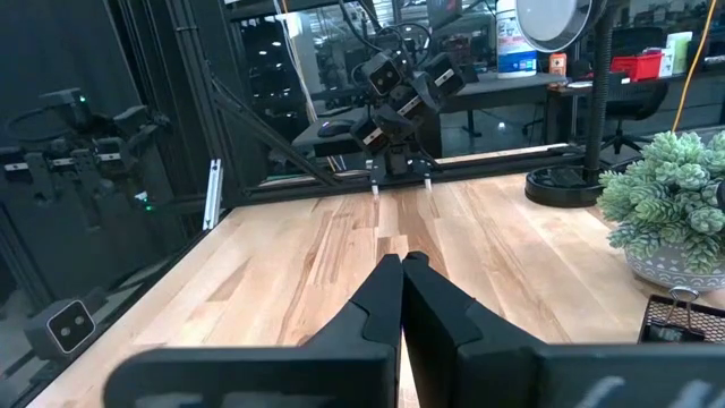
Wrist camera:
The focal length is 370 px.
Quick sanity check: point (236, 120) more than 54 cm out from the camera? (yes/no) yes
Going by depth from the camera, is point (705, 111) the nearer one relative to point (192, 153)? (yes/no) no
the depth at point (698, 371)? around 3.6 cm
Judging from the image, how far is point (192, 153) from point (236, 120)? around 157.0 cm
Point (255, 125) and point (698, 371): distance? around 76.1 cm
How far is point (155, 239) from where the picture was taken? around 202.6 cm
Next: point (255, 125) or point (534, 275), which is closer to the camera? point (534, 275)
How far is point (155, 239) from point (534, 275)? around 212.7 cm
